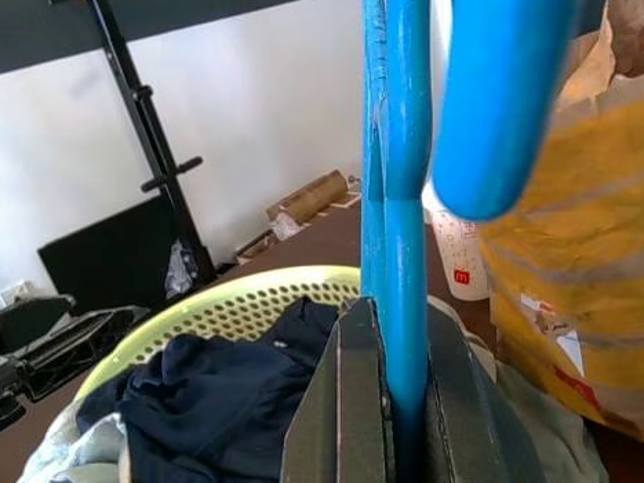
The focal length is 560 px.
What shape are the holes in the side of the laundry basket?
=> Small and round
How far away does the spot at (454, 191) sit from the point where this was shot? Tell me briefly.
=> Roughly 5.8 centimetres from the viewpoint.
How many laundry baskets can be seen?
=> One
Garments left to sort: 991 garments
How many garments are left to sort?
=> There are 991 garments left to sort.
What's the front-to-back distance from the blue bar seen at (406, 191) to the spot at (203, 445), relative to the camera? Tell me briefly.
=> Roughly 22.6 centimetres.
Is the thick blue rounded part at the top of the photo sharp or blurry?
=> It is blurry and out of focus.
